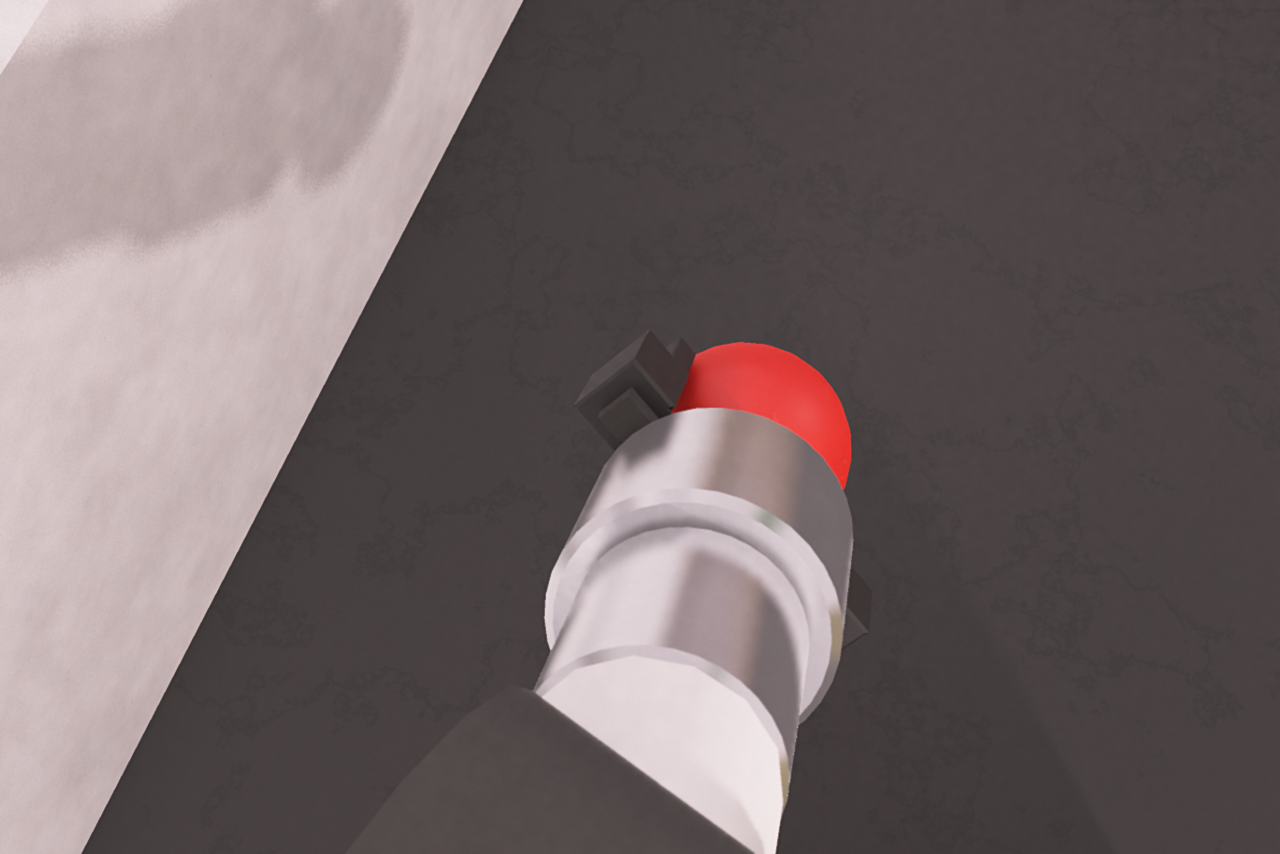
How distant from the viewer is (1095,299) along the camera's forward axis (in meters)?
0.900

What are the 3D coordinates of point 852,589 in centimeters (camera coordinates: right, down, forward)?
(6.2, 4.7, 49.6)

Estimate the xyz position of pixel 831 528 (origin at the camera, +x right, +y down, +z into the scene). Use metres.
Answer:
(0.048, 0.026, 0.430)

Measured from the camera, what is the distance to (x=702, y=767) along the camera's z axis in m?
0.315

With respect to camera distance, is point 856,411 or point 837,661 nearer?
point 837,661

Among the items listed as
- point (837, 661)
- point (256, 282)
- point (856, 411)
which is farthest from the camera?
point (856, 411)

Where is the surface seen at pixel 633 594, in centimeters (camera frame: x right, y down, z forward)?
(-0.1, 3.7, 37.2)

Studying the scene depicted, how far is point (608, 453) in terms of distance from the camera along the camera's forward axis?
871 millimetres

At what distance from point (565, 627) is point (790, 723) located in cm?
5.6

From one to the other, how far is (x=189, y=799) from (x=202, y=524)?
0.131 m

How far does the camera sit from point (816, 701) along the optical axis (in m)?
0.418

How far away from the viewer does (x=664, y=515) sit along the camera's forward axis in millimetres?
406

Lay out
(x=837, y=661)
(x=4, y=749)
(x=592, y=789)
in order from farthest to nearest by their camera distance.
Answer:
(x=4, y=749) > (x=837, y=661) > (x=592, y=789)

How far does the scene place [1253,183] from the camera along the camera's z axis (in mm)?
926

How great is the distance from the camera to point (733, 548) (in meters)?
0.397

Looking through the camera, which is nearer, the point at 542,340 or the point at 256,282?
the point at 256,282

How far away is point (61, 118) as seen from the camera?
56.3cm

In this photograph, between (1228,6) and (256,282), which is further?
(1228,6)

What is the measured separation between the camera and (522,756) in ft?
0.908

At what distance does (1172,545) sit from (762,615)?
0.526 meters

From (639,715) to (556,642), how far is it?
58 mm

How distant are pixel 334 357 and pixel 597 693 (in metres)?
0.582

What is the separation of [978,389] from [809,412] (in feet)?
1.299
